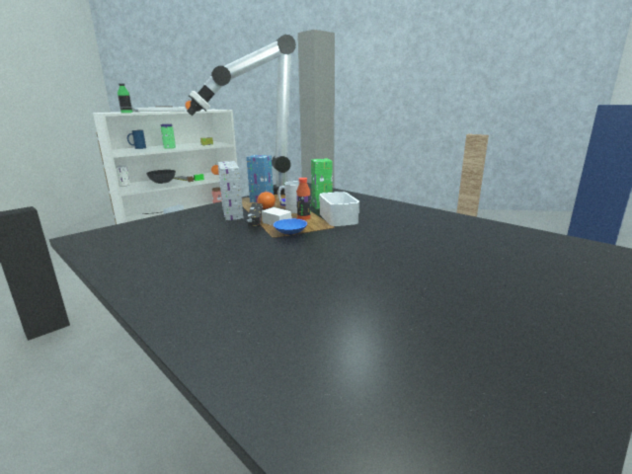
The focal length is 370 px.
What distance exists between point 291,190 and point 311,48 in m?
1.413

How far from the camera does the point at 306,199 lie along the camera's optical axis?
134.5cm

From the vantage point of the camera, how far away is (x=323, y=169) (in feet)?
4.796

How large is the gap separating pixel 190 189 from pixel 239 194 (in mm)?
1468

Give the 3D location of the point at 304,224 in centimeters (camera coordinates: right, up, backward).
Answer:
(-3.9, 4.2, -125.6)

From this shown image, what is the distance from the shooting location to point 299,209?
1.359m

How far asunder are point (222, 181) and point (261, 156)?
28.4 centimetres

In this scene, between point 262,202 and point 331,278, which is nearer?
point 331,278

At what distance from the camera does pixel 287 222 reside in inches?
50.65

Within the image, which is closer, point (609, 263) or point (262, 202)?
point (609, 263)

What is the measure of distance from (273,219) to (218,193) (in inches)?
59.00

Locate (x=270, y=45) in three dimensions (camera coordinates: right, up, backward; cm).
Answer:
(-19.1, 79.5, -153.4)

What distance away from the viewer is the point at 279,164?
5.539ft

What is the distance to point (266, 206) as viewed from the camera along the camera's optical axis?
148.8cm

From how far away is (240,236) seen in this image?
1.219m

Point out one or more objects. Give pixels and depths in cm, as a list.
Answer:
- bowl (290,224): 128.5 cm
- box (255,214): 132.3 cm

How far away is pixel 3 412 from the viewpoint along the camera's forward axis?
149.2 centimetres
